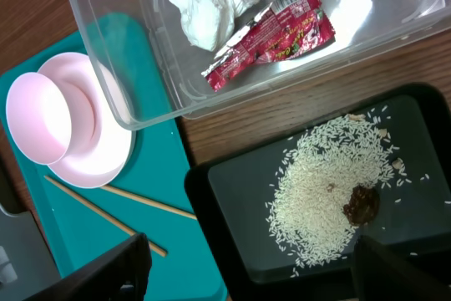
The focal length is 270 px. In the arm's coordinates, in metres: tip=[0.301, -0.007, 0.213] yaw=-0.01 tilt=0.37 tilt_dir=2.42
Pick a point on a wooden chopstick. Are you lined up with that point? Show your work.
Wooden chopstick: at (89, 205)
Spot straight below the gripper: (307, 145)
Gap right in the picture ≈ -0.324 m
Gap up in the picture ≈ -0.110 m
Picture right, in the arm's axes = (cos(yaw), sin(yaw)) = (cos(-0.01), sin(-0.01)) = (1.000, -0.010)
Picture up, in the arm's axes = (-sin(yaw), cos(yaw)) = (0.010, 1.000)
Move = gap right × picture right + gap up × picture up = -0.324 × (1.000, -0.010) + (-0.110) × (0.010, 1.000) = (-0.325, -0.107) m
Target = tip + move = (0.301, -0.007) + (-0.325, -0.107) = (-0.024, -0.114) m
Distance to move = √((-0.325)² + (-0.107)²) = 0.342 m
Lined up (within 0.02 m)? 0.342 ≥ 0.02, so no
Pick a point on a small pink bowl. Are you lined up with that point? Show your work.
Small pink bowl: at (48, 109)
Spot straight below the gripper: (307, 145)
Gap right in the picture ≈ -0.374 m
Gap up in the picture ≈ 0.034 m
Picture right, in the arm's axes = (cos(yaw), sin(yaw)) = (cos(-0.01), sin(-0.01)) = (1.000, -0.010)
Picture up, in the arm's axes = (-sin(yaw), cos(yaw)) = (0.010, 1.000)
Move = gap right × picture right + gap up × picture up = -0.374 × (1.000, -0.010) + 0.034 × (0.010, 1.000) = (-0.374, 0.038) m
Target = tip + move = (0.301, -0.007) + (-0.374, 0.038) = (-0.073, 0.031) m
Distance to move = √((-0.374)² + 0.038²) = 0.376 m
Lined up (within 0.02 m)? 0.376 ≥ 0.02, so no
